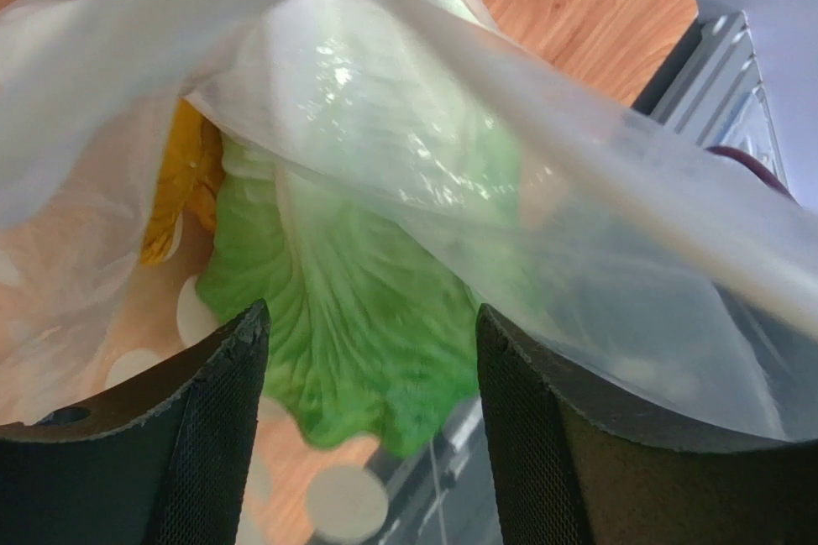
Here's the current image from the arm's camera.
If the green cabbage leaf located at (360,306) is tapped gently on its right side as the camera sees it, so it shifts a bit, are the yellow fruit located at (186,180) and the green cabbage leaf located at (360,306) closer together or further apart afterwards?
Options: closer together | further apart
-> closer together
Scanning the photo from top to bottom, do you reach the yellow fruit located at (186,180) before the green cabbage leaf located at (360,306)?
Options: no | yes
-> yes
